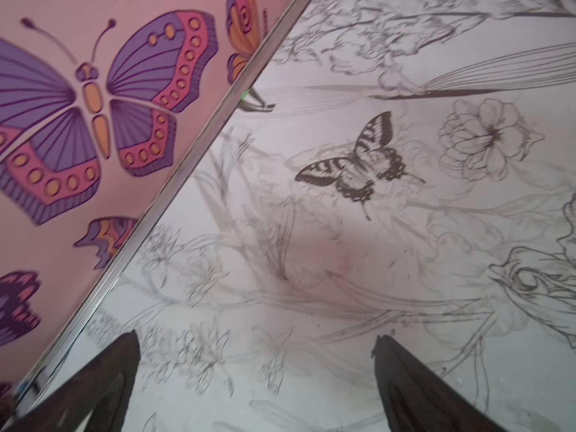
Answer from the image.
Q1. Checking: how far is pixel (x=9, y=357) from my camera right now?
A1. I'd estimate 22.0 centimetres.

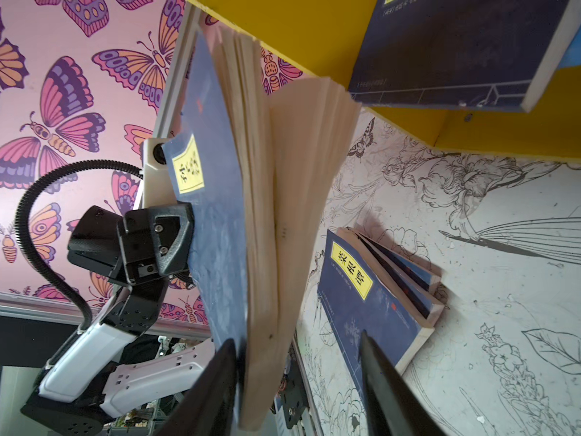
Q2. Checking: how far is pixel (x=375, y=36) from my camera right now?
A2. I'd estimate 23.0 centimetres.

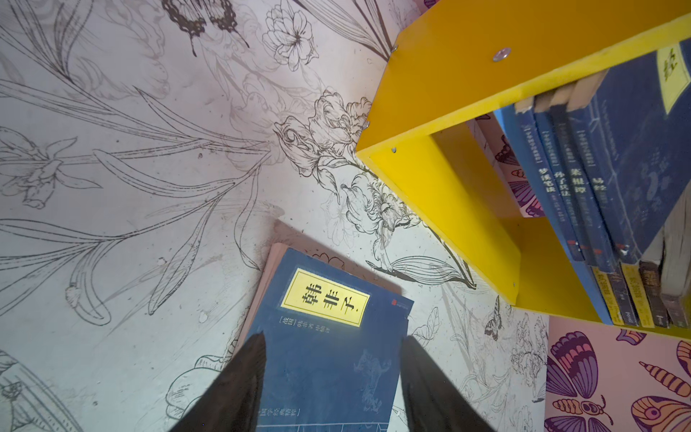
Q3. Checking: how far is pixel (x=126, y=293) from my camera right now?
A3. I'd estimate 14.5 centimetres.

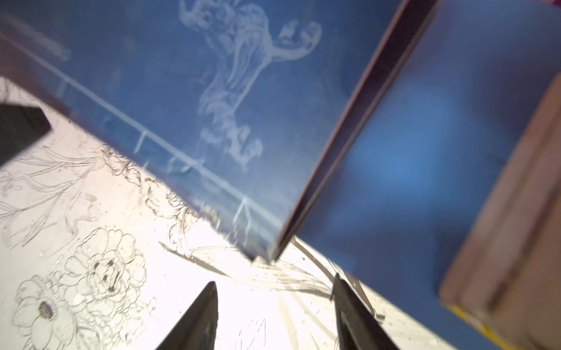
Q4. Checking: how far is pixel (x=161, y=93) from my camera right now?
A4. I'd estimate 7.8 centimetres.

